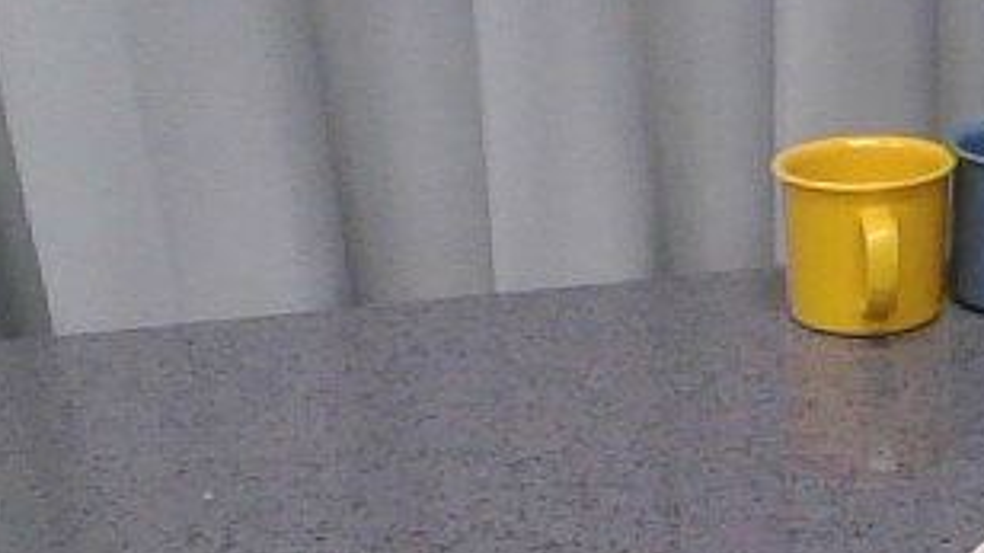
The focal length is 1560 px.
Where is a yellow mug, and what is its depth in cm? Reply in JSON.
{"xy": [867, 199], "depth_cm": 62.8}
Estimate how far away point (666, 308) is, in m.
0.708
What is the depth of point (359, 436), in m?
0.596
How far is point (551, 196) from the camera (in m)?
0.725
